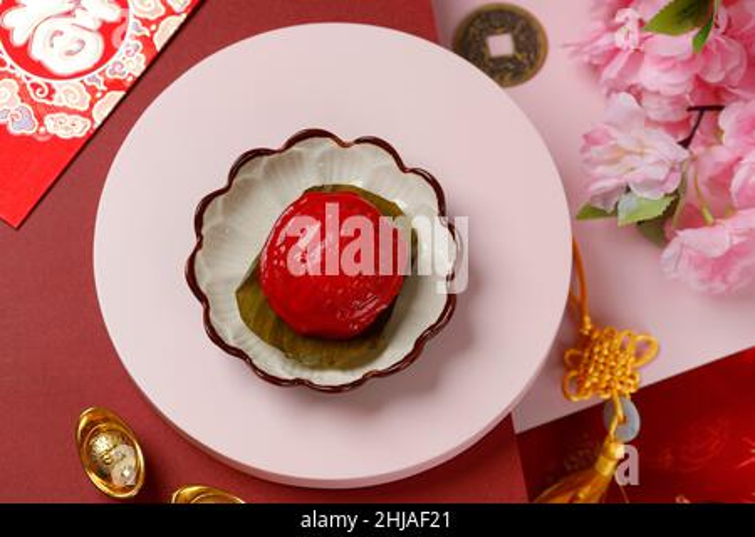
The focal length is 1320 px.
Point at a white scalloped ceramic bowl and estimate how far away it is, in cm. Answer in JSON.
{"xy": [254, 220], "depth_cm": 55.3}
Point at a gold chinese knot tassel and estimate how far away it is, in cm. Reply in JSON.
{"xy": [599, 380], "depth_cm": 63.6}
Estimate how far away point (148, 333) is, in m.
0.553
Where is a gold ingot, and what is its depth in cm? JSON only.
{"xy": [109, 453], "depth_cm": 54.8}
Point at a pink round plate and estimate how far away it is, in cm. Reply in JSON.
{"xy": [423, 138], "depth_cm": 58.5}
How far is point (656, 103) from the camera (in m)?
0.628
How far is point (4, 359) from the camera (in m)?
0.568
